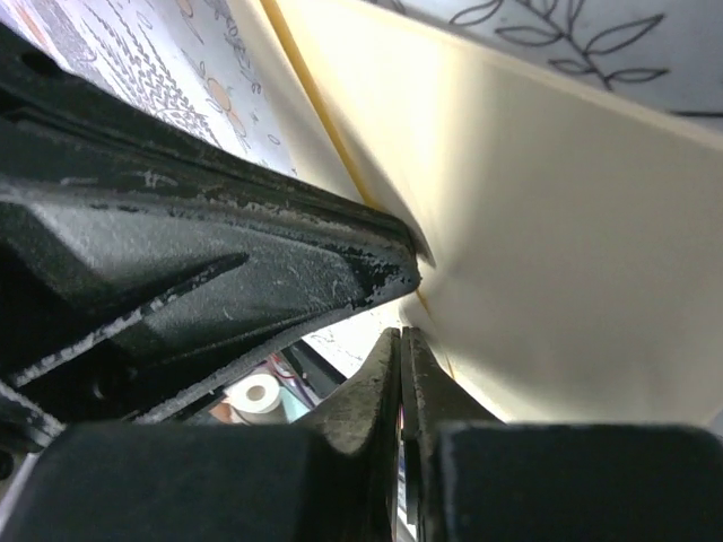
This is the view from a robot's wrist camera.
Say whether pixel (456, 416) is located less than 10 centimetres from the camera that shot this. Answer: Yes
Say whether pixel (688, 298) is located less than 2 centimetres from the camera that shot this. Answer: No
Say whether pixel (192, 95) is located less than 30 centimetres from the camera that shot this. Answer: Yes
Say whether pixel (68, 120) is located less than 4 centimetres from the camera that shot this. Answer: No
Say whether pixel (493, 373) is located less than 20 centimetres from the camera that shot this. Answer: Yes
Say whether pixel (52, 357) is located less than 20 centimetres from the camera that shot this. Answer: Yes
